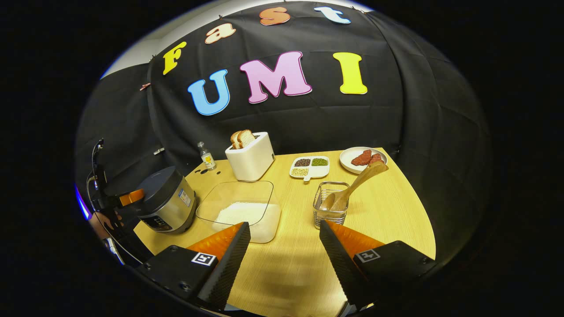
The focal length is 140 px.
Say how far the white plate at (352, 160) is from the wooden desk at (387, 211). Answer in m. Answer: ~0.304 meters.
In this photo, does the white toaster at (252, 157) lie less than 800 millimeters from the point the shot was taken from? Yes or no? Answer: Yes.
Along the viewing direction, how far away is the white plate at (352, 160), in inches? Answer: ~21.5 inches.
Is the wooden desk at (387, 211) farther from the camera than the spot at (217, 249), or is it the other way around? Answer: The wooden desk at (387, 211).
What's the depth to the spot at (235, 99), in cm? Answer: ~71.4 centimeters.
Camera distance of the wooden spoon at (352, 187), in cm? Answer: ~26.3 centimeters.
